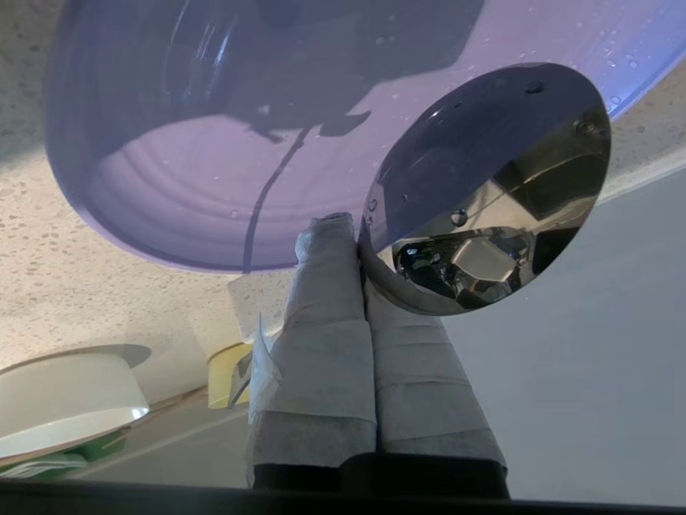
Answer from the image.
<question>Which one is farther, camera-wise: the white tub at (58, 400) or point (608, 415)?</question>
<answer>The more distant is the white tub at (58, 400).</answer>
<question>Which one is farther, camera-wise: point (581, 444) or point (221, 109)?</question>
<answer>The more distant is point (581, 444).</answer>
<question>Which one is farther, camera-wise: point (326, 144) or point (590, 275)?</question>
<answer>The more distant is point (590, 275).</answer>
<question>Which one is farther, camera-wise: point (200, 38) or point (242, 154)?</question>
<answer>The more distant is point (242, 154).</answer>
